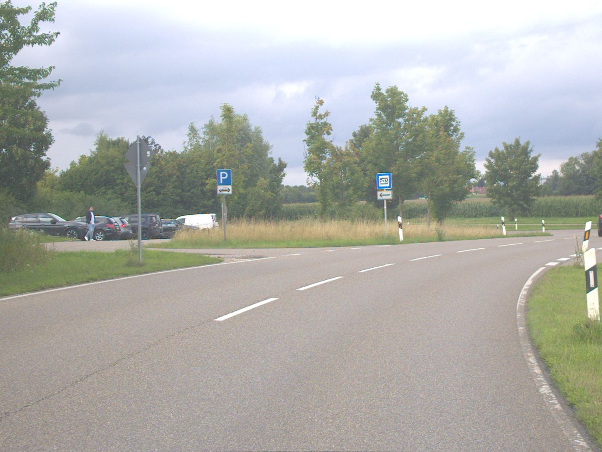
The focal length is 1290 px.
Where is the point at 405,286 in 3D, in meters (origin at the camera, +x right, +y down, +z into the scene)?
(1.88, 1.09, 23.39)

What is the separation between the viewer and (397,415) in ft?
30.9

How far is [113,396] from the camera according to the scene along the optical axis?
1009 centimetres

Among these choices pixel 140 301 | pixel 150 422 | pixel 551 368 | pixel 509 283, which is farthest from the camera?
pixel 509 283

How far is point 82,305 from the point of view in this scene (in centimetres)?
1842

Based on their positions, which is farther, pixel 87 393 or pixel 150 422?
pixel 87 393

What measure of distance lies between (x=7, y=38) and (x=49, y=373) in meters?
16.4

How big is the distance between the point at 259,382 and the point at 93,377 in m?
1.44

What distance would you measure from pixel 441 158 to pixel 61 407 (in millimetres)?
54636

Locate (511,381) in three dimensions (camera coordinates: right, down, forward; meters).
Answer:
(1.83, 1.34, 11.21)

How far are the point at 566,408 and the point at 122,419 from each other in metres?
3.42

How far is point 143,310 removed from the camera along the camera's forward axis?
1776 cm

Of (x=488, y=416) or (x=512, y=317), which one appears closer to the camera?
(x=488, y=416)

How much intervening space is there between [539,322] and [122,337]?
17.8 feet

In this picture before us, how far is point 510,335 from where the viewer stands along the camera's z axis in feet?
49.4

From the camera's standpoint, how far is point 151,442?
8219 mm

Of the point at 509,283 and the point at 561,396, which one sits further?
the point at 509,283

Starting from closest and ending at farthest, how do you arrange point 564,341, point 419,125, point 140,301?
point 564,341, point 140,301, point 419,125

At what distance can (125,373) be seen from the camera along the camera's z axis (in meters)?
11.4

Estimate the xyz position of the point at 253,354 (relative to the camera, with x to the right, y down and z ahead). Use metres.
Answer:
(-0.49, 1.29, 13.03)

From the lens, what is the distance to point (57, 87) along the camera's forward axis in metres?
26.1

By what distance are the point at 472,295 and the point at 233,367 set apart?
33.3ft

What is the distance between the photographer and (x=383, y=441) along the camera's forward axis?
8.41 metres
